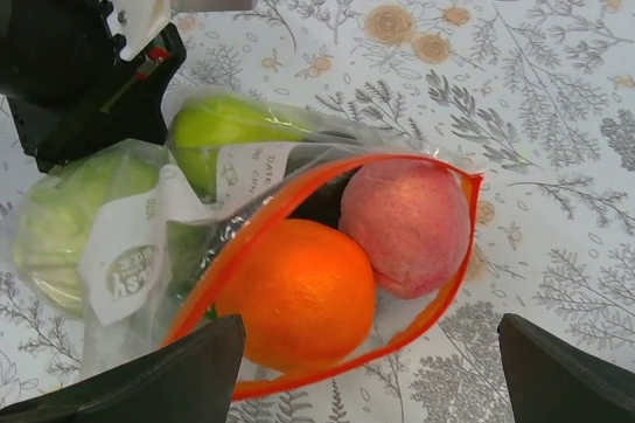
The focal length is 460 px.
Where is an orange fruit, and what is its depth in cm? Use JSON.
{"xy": [301, 291], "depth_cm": 20.2}
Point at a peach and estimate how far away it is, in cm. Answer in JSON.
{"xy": [405, 209], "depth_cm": 22.5}
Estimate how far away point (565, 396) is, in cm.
9.8
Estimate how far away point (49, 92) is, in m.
0.211
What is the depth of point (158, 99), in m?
0.252
